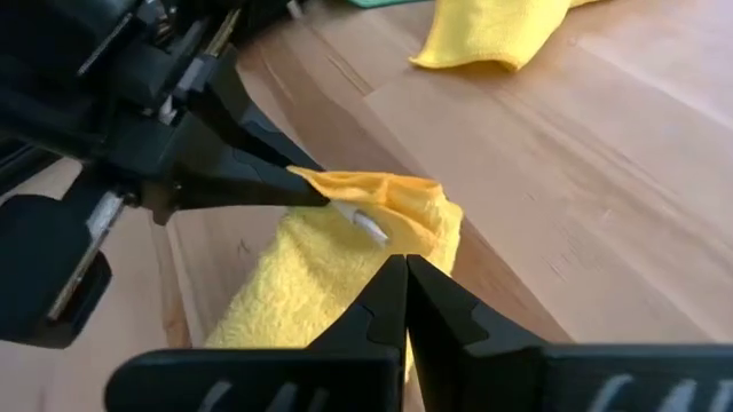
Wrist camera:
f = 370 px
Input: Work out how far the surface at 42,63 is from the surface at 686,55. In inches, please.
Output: The distance is about 12.3 in.
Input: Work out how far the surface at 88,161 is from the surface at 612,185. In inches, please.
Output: The distance is about 9.4 in.
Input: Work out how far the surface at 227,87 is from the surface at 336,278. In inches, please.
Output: The distance is about 3.8 in.
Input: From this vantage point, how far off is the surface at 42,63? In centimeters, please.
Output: Looks like 12.0 cm.
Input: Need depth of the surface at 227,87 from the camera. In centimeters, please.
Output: The depth is 15.6 cm.
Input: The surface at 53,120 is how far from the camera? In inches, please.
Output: Looks like 5.0 in.
